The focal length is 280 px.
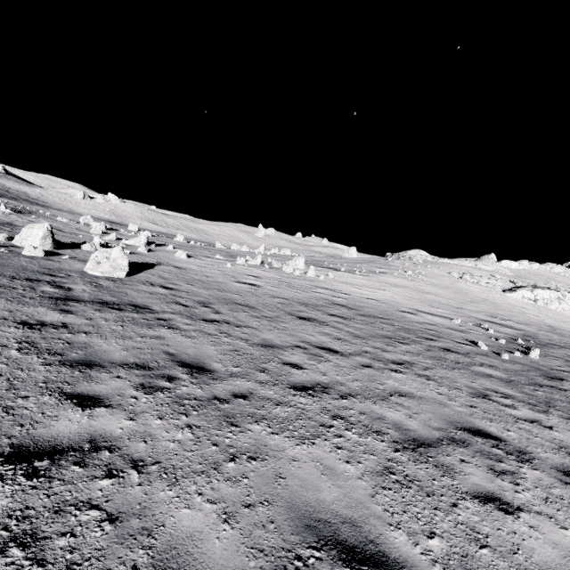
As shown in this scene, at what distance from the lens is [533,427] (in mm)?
6363

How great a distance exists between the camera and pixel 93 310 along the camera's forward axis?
7.59 meters

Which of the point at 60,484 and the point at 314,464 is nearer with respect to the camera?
the point at 60,484

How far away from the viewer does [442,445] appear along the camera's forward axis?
192 inches

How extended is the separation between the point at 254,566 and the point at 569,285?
73802mm

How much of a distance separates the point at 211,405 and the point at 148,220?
271 feet

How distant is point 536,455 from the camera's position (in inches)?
206

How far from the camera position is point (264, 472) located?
11.5ft

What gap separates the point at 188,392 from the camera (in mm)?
4820

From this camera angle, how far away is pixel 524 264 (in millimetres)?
61375

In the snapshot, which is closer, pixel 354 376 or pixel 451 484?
pixel 451 484

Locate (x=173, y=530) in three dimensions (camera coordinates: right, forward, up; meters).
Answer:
(-1.02, 2.60, -2.24)

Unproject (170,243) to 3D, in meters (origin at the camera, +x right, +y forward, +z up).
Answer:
(-13.05, 32.50, 4.72)

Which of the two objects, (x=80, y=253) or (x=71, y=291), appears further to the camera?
(x=80, y=253)

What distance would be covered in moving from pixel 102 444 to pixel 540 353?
18.0 meters

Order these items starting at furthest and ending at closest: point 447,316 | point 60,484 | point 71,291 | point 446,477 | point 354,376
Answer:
point 447,316 → point 71,291 → point 354,376 → point 446,477 → point 60,484

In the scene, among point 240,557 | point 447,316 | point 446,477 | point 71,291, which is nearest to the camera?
point 240,557

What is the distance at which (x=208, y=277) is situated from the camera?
16.2 m

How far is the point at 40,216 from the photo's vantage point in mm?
29906

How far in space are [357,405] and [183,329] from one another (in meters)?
4.74

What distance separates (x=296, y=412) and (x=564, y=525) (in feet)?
12.4

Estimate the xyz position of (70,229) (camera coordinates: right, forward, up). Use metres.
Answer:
(-19.53, 25.98, 5.08)

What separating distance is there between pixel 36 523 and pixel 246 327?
6620 mm
